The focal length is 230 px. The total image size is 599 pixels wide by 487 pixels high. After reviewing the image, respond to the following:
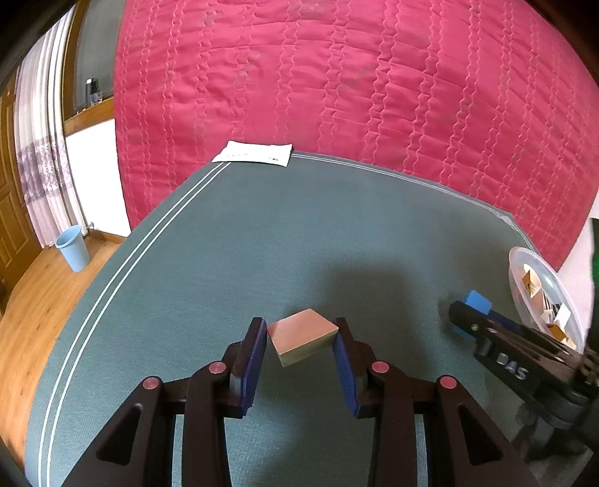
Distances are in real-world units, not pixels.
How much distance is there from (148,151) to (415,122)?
689 millimetres

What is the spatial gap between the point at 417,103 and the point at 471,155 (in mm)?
181

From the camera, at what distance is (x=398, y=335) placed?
0.562 feet

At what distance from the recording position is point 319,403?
0.421 ft

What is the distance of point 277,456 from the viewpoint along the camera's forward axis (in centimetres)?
9.9

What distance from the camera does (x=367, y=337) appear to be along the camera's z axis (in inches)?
6.63

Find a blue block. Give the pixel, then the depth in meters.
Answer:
(476, 301), 0.150 meters

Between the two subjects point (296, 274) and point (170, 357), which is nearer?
point (170, 357)

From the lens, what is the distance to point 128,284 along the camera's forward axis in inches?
6.79

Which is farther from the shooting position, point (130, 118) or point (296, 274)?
point (130, 118)

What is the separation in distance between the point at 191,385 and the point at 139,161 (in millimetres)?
718

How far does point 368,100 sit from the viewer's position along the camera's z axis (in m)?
0.378

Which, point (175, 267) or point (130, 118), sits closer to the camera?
point (175, 267)

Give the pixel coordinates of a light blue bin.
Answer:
(73, 247)

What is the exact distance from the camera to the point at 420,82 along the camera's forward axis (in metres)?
0.321

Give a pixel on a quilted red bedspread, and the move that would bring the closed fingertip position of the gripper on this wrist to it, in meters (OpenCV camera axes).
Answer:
[337, 82], offset (0.076, -0.403, 0.232)

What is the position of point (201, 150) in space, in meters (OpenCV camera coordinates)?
(-0.246, -0.277, 0.485)

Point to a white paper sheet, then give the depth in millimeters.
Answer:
[255,154], 413 millimeters

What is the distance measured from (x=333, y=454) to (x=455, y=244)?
0.307 metres

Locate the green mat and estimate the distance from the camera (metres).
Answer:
[232,244], 0.230 metres

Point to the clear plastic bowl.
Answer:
(524, 259)

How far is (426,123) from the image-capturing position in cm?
38.0

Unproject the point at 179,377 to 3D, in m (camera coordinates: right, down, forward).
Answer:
(-0.082, 0.077, 0.127)
